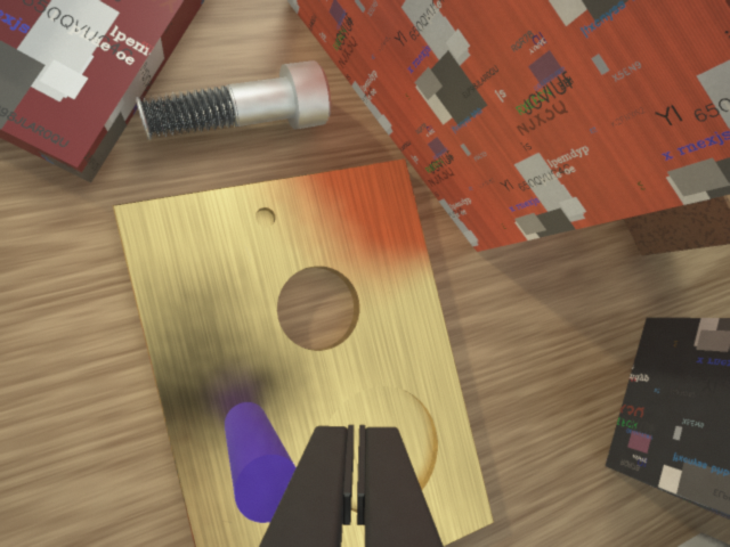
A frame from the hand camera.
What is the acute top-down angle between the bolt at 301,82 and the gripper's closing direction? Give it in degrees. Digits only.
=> 18
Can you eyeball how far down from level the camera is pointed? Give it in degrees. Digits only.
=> 71
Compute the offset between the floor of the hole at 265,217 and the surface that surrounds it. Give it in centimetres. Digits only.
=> 0.5
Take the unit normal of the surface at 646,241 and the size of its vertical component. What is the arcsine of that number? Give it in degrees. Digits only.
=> 0
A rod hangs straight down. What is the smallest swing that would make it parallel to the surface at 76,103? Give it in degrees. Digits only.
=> 90
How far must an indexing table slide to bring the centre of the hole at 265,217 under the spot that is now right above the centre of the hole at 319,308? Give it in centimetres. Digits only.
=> 4.2
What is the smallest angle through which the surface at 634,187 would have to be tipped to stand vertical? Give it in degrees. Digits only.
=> 0
